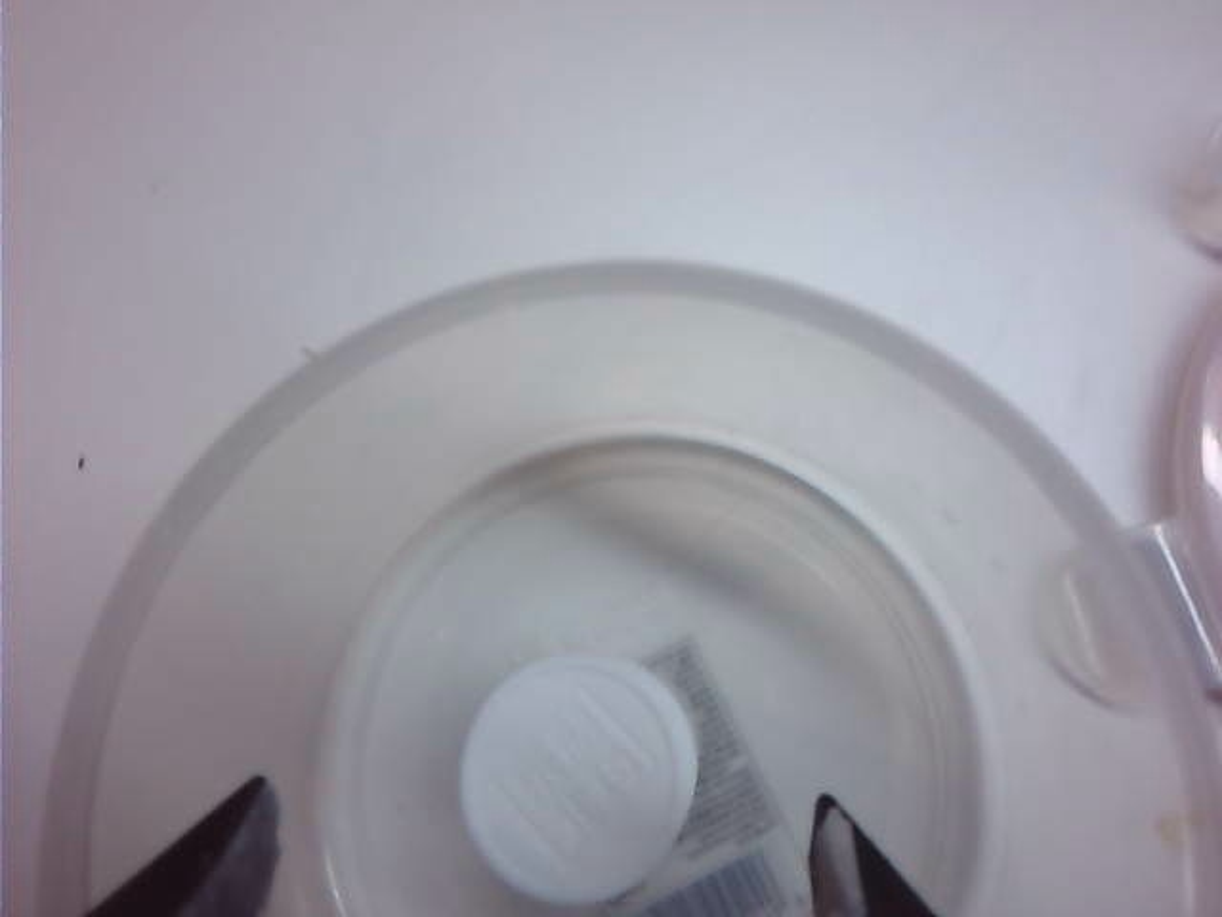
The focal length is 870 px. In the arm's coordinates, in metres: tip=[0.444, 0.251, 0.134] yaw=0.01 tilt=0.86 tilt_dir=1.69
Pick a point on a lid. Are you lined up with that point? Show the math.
Lid: at (701, 476)
Spot straight below the gripper: (578, 780)
Gap right in the image ~ 0.015 m
Gap up in the image ~ 0.062 m
Image right, in the arm's axes = (cos(yaw), sin(yaw)) = (cos(0.01), sin(0.01)) = (1.000, 0.010)
Image up, in the arm's axes = (-sin(yaw), cos(yaw)) = (-0.010, 1.000)
Move = gap right * image right + gap up * image up = 0.015 * (1.000, 0.010) + 0.062 * (-0.010, 1.000) = (0.014, 0.062) m
Goal = tip + move = (0.444, 0.251) + (0.014, 0.062) = (0.458, 0.313) m
Distance to move = sqrt(0.014**2 + 0.062**2) = 0.064 m
Lined up (within 0.02 m)? 0.064 >= 0.02, so no
